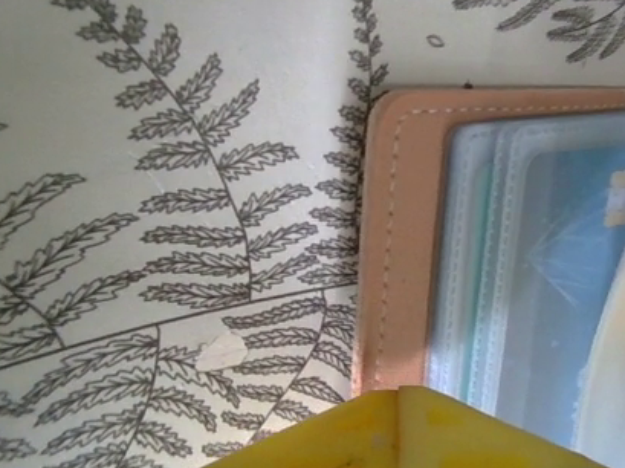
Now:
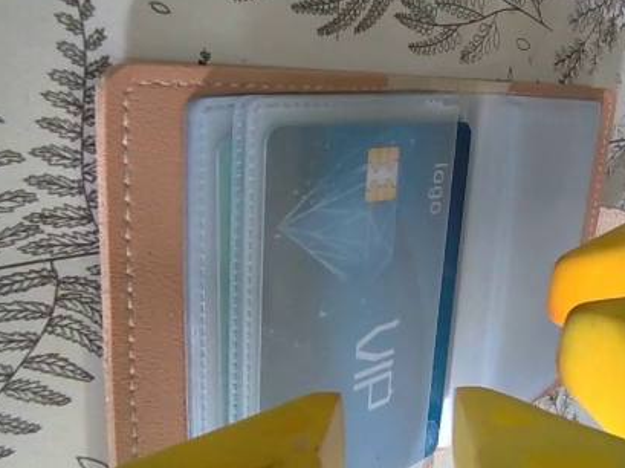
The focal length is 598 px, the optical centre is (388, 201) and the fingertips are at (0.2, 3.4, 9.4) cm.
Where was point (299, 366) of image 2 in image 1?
[528, 395]
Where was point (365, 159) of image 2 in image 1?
[608, 184]
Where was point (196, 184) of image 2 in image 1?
[456, 212]
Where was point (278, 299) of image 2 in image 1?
[519, 330]
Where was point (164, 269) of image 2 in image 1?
[414, 299]
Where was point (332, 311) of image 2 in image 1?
[563, 339]
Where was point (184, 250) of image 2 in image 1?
[434, 280]
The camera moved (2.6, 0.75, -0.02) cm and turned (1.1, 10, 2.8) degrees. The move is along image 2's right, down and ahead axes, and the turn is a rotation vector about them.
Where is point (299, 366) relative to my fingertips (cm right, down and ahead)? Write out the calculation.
Same point in image 1: (528, 395)
Lens distortion: small
Corrected for the turn = (528, 395) rotated by (-1.1, -10, -2.8) degrees = (431, 398)
Parallax in x = 431 - 299 = 132 px
Pixels from centre = 431 - 388 = 43 px
Depth = (focal length × move right - pixels from centre × move ahead) / parallax = (598 × 2.6 - 43 × (-0.02)) / 132 = (1554.8 - (-0.86)) / 132 = 1555.66 / 132 = 11.8 cm
Right of the camera = (x - centre x) × depth / focal length = (299 - 388) × 11.8 / 598 = -1.8 cm
Down from the camera = (y - centre y) × depth / focal length = (366 - 201) × 11.8 / 598 = 3.3 cm
Offset = (right, down, depth) - fingertips = (-1.8, 3.3, 11.8) - (0.2, 3.4, 9.4) = (-2.0, -0.1, 2.4) cm
Would closing now pinch that exact spot? no
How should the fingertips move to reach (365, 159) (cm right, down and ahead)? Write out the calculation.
Same point in image 1: (608, 184)
Lens distortion: small
Corrected for the turn = (608, 184) rotated by (-1.1, -10, -2.8) degrees = (495, 188)
Parallax in x = 495 - 365 = 130 px
Pixels from centre = 495 - 388 = 107 px
Depth = (focal length × move right - pixels from centre × move ahead) / parallax = (598 × 2.6 - 107 × (-0.02)) / 130 = (1554.8 - (-2.14)) / 130 = 1556.94 / 130 = 12.0 cm
Right of the camera = (x - centre x) × depth / focal length = (365 - 388) × 12.0 / 598 = -0.5 cm
Down from the camera = (y - centre y) × depth / focal length = (159 - 201) × 12.0 / 598 = -0.8 cm
Offset = (right, down, depth) - fingertips = (-0.5, -0.8, 12.0) - (0.2, 3.4, 9.4) = (-0.7, -4.2, 2.6) cm
Would closing now pinch that exact spot? no
